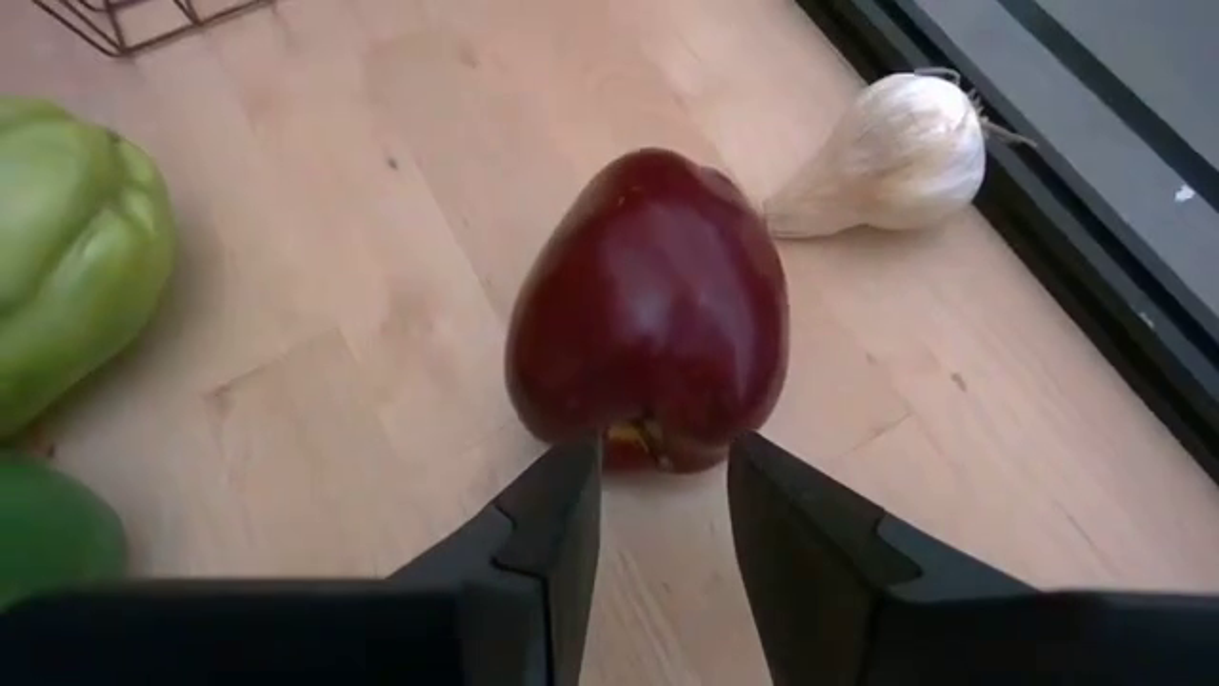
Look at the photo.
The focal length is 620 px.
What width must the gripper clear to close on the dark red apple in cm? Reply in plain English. It's about 6.5 centimeters across.
